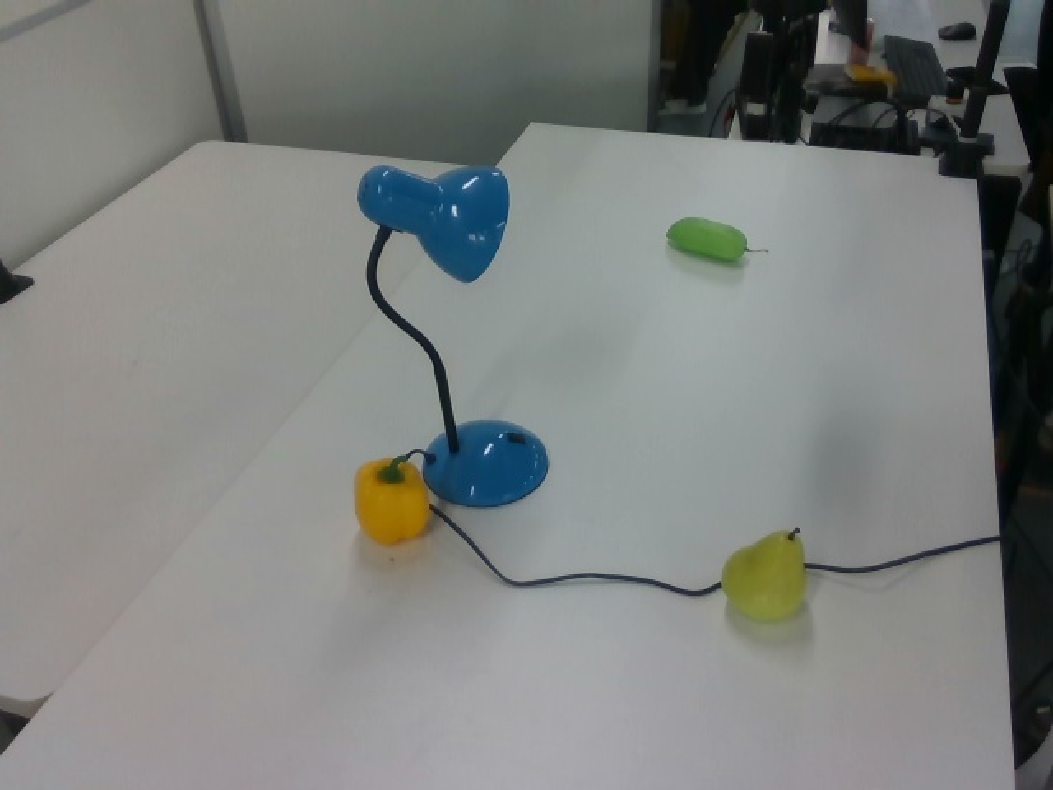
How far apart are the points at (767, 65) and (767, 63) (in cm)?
0.1
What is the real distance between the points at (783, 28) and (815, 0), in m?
0.036
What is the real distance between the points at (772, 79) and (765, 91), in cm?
2.3
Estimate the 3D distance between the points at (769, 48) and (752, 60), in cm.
1.9
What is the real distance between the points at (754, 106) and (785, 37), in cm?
6.9
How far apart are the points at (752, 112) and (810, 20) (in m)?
0.131
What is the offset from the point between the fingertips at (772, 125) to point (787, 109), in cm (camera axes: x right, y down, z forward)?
2.3, -2.5, 2.8
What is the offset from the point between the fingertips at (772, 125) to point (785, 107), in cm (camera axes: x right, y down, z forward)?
2.1, -2.7, 2.8
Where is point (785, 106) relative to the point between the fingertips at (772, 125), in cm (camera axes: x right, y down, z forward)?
2.1, -2.8, 2.7
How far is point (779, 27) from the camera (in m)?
0.951
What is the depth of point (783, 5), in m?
0.940
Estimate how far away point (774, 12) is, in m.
0.946
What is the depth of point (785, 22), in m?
0.955
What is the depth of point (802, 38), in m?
0.987
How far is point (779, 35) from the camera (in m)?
0.952
